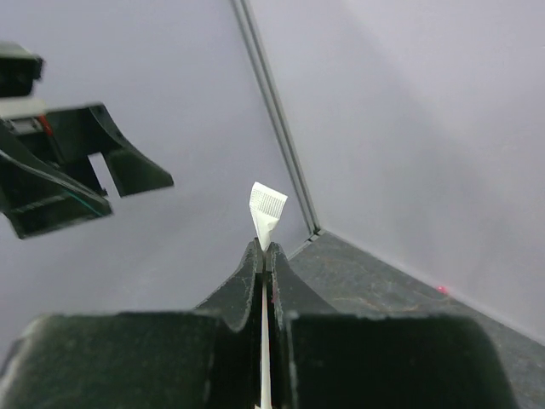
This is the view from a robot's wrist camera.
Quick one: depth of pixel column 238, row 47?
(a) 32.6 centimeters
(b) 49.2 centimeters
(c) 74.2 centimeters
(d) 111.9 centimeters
(c)
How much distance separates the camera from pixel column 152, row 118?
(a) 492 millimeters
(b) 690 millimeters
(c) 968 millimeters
(b)
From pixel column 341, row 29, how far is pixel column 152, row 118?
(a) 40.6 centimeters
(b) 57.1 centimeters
(a)
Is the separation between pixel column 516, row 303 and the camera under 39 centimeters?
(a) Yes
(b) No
(b)
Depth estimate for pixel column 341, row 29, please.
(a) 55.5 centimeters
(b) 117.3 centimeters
(a)
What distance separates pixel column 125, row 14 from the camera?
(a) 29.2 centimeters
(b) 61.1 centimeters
(b)
